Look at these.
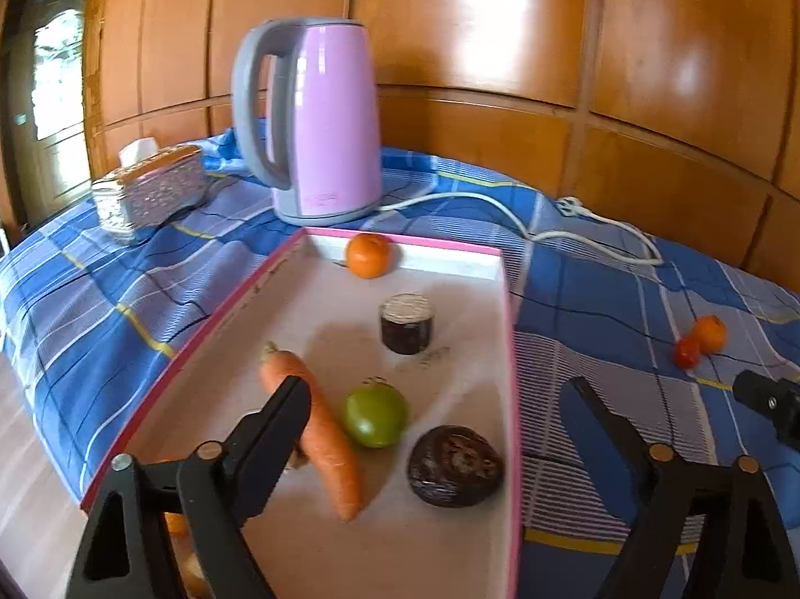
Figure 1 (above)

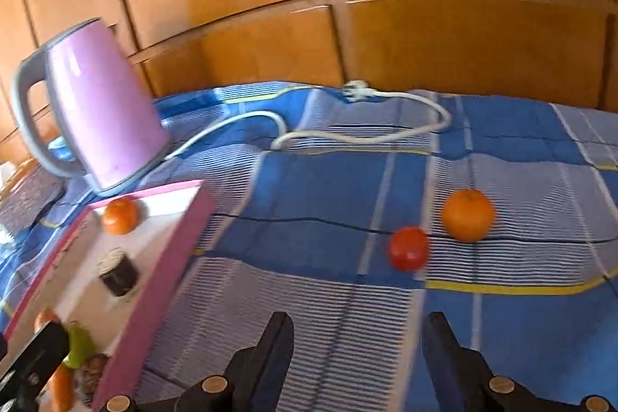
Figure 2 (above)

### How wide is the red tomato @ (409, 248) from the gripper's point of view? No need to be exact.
3 centimeters

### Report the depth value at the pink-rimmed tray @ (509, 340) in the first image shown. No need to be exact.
20 centimeters

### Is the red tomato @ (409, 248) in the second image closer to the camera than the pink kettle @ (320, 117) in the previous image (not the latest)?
yes

